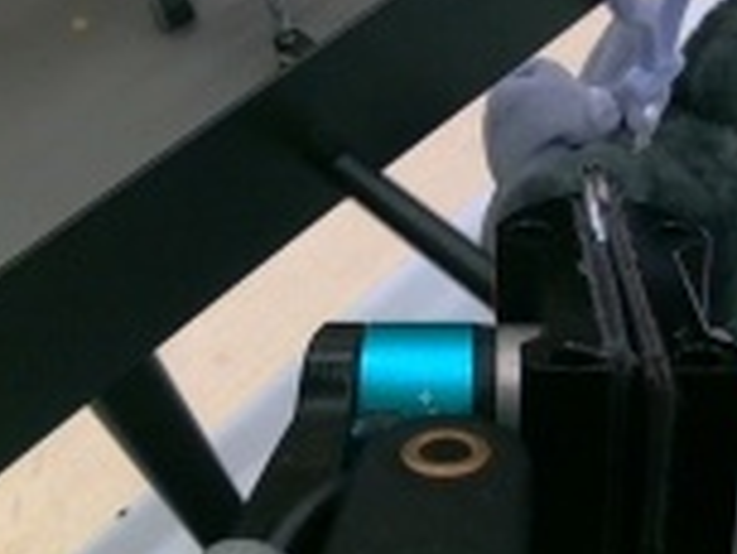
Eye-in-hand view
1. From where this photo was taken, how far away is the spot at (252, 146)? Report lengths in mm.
129 millimetres
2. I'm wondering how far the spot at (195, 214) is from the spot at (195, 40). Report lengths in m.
1.295 metres
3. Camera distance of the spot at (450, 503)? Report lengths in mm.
68 millimetres
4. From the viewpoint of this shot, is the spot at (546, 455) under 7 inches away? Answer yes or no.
yes
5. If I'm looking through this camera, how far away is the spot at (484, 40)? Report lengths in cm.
14.5 centimetres
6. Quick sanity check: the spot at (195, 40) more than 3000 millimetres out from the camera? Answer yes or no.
no
